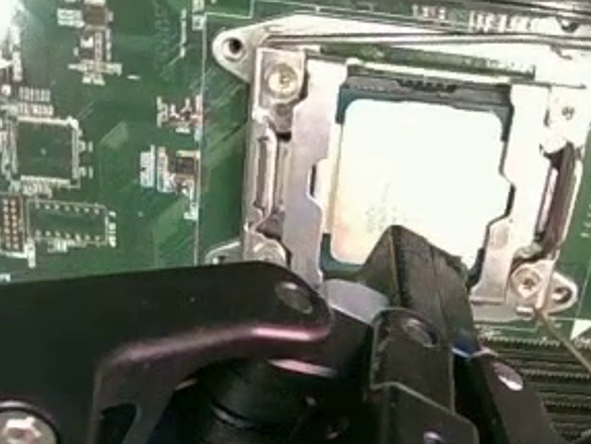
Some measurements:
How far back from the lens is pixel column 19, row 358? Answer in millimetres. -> Roughly 79 millimetres from the viewpoint.
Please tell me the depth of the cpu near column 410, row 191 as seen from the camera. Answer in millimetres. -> Roughly 207 millimetres from the viewpoint.
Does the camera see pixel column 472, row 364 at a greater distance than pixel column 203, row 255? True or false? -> false
